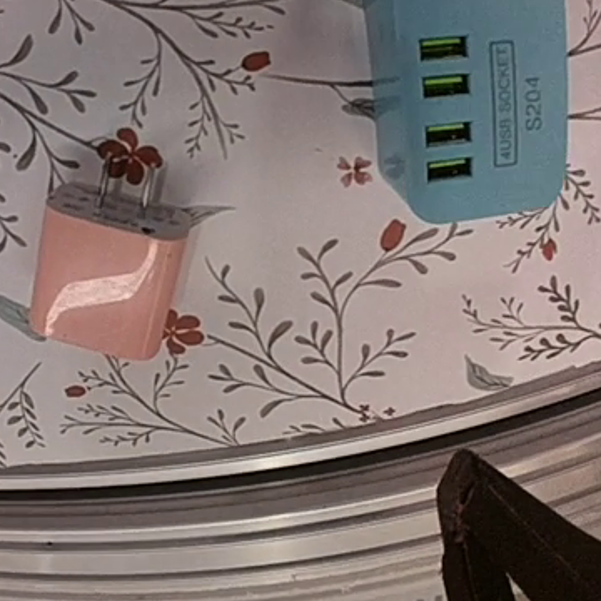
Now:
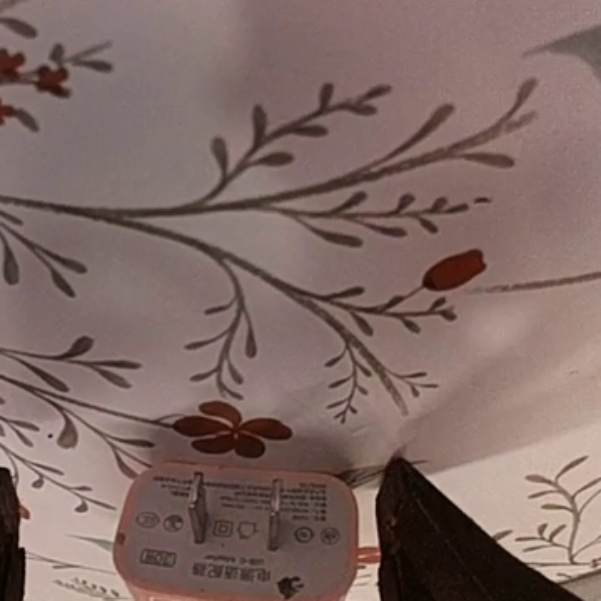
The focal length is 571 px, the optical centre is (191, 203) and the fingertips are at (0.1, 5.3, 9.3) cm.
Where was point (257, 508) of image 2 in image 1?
[133, 204]
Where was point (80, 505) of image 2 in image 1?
[1, 241]
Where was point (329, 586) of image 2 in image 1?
[172, 236]
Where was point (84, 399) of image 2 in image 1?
[52, 121]
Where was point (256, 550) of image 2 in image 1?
[130, 216]
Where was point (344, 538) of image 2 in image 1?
[182, 226]
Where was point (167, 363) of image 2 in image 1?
[111, 94]
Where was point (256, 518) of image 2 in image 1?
[132, 207]
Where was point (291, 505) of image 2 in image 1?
[152, 209]
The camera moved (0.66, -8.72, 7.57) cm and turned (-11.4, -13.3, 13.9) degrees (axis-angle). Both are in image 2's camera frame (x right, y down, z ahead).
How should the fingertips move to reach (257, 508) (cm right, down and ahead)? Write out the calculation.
Match in image 1: (133, 204)
Lens distortion: too large to triangulate
Depth by eye ~ 9.1 cm
Right of the camera ~ 1.2 cm
Down from the camera ~ 5.4 cm
Offset = (right, down, depth) - fingertips = (1.2, 5.4, 9.1) - (0.1, 5.3, 9.3) = (1.1, 0.1, -0.2) cm
Between the fingers? yes
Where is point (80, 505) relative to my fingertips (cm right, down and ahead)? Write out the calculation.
Match in image 1: (1, 241)
Lens distortion: too large to triangulate
Depth by eye ~ 12.1 cm
Right of the camera ~ -2.6 cm
Down from the camera ~ 7.2 cm
Offset = (right, down, depth) - fingertips = (-2.6, 7.2, 12.1) - (0.1, 5.3, 9.3) = (-2.7, 1.9, 2.8) cm
Between the fingers? no
